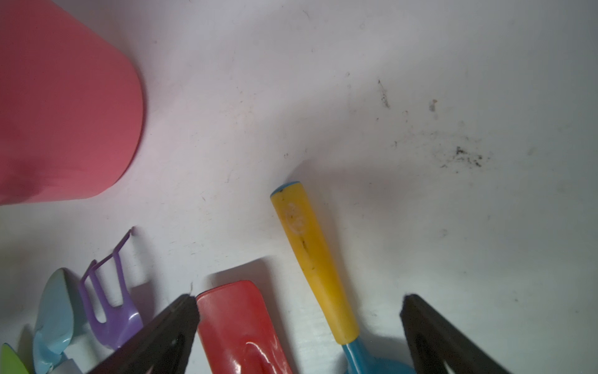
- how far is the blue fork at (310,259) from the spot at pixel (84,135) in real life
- 0.199 m
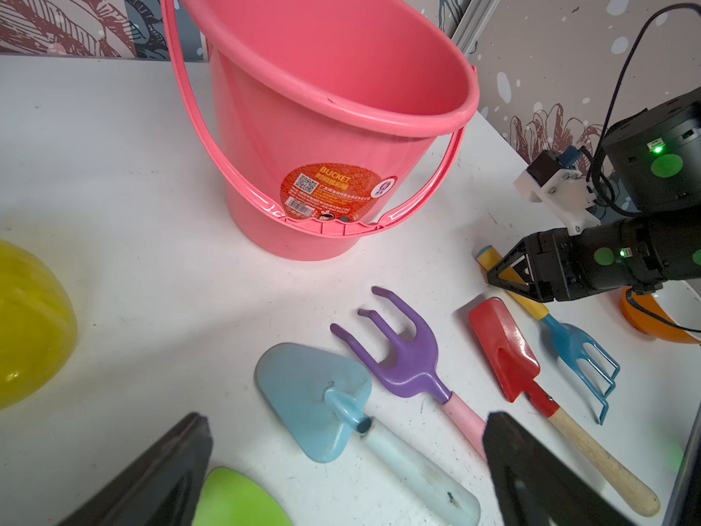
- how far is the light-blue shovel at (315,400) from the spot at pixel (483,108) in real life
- 0.758 m
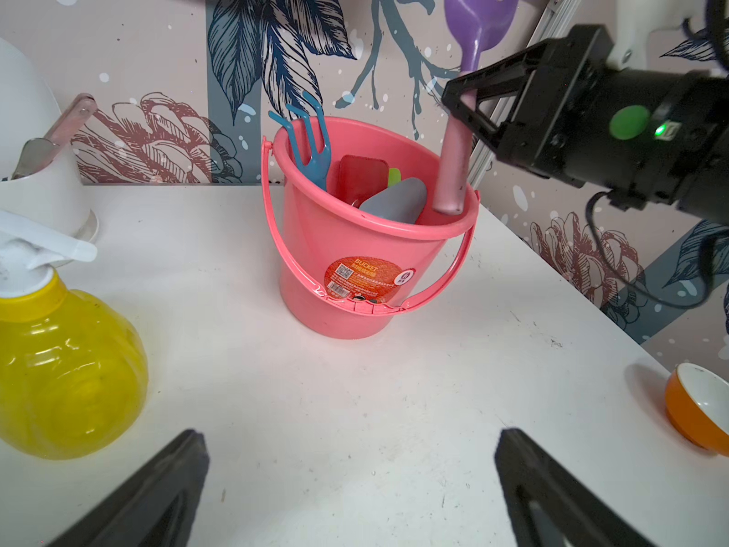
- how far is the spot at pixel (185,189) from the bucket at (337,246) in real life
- 0.356 m
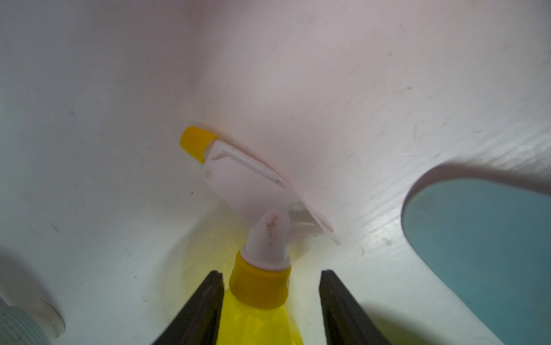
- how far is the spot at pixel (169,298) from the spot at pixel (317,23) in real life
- 0.209 m
